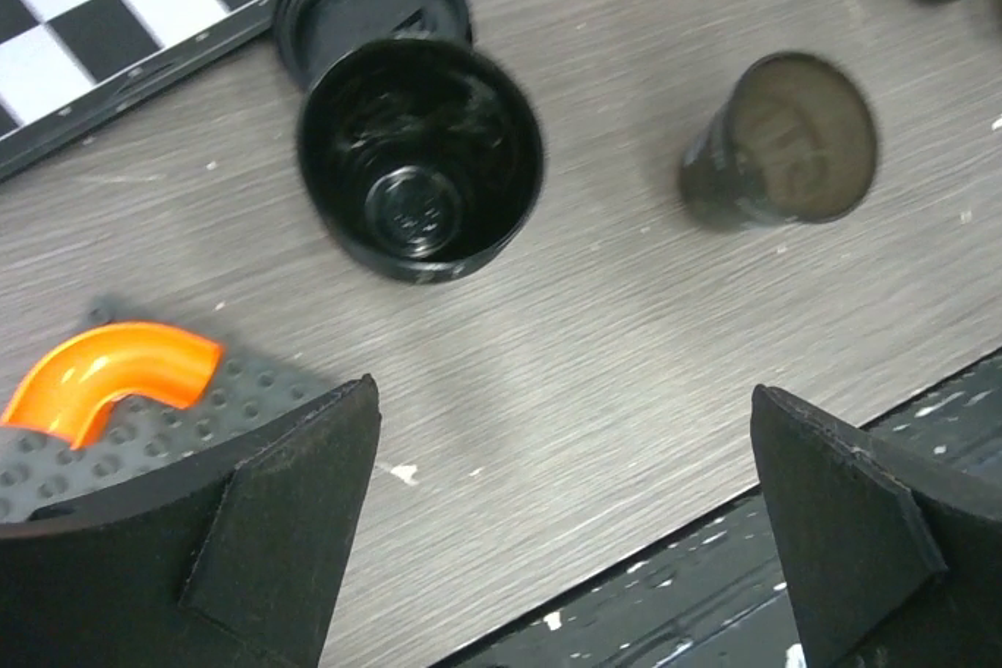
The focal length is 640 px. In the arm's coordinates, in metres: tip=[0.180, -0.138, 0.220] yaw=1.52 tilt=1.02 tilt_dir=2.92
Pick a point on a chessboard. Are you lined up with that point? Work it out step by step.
Chessboard: pixel (79, 37)
Spot straight below the gripper: (468, 397)
Error right in the picture ≈ -0.190 m
Error up in the picture ≈ 0.168 m
Picture right, in the arm's axes = (cos(yaw), sin(yaw)) = (cos(1.52), sin(1.52)) = (0.051, 0.999)
Picture up, in the arm's axes = (-sin(yaw), cos(yaw)) = (-0.999, 0.051)
Move = error right × picture right + error up × picture up = -0.190 × (0.051, 0.999) + 0.168 × (-0.999, 0.051) = (-0.178, -0.181) m
Goal = tip + move = (0.180, -0.138) + (-0.178, -0.181) = (0.002, -0.319) m
Distance to move = √((-0.178)² + (-0.181)²) = 0.254 m
Lined up (within 0.02 m)? 0.254 ≥ 0.02, so no
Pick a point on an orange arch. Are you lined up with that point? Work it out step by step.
Orange arch: pixel (128, 359)
Spot straight below the gripper: (468, 397)
Error right in the picture ≈ -0.157 m
Error up in the picture ≈ 0.016 m
Picture right, in the arm's axes = (cos(yaw), sin(yaw)) = (cos(1.52), sin(1.52)) = (0.051, 0.999)
Picture up, in the arm's axes = (-sin(yaw), cos(yaw)) = (-0.999, 0.051)
Move = error right × picture right + error up × picture up = -0.157 × (0.051, 0.999) + 0.016 × (-0.999, 0.051) = (-0.024, -0.156) m
Goal = tip + move = (0.180, -0.138) + (-0.024, -0.156) = (0.156, -0.294) m
Distance to move = √((-0.024)² + (-0.156)²) = 0.158 m
Lined up (within 0.02 m)? 0.158 ≥ 0.02, so no
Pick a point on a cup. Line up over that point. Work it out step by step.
Cup: pixel (778, 163)
Spot straight below the gripper: (468, 397)
Error right in the picture ≈ 0.150 m
Error up in the picture ≈ 0.122 m
Picture right, in the arm's axes = (cos(yaw), sin(yaw)) = (cos(1.52), sin(1.52)) = (0.051, 0.999)
Picture up, in the arm's axes = (-sin(yaw), cos(yaw)) = (-0.999, 0.051)
Move = error right × picture right + error up × picture up = 0.150 × (0.051, 0.999) + 0.122 × (-0.999, 0.051) = (-0.114, 0.156) m
Goal = tip + move = (0.180, -0.138) + (-0.114, 0.156) = (0.066, 0.018) m
Distance to move = √((-0.114)² + 0.156²) = 0.193 m
Lined up before moving (within 0.02 m)? 0.193 ≥ 0.02, so no
